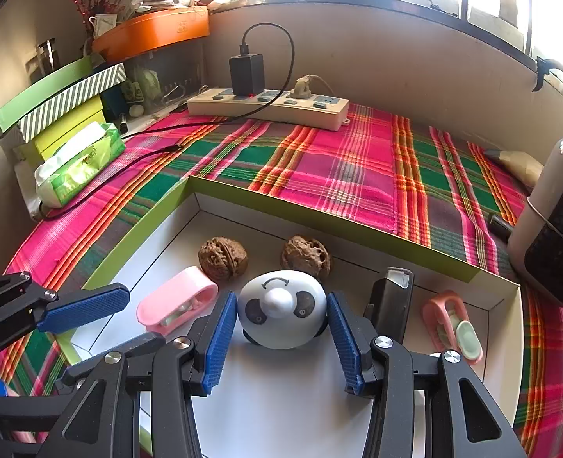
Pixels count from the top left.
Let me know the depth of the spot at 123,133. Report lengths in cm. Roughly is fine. 34 cm
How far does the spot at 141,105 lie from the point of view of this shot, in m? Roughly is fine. 0.40 m
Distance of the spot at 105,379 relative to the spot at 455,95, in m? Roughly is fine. 0.52 m
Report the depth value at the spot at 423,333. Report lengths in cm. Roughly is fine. 11 cm
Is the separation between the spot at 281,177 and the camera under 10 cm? no
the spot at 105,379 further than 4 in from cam no
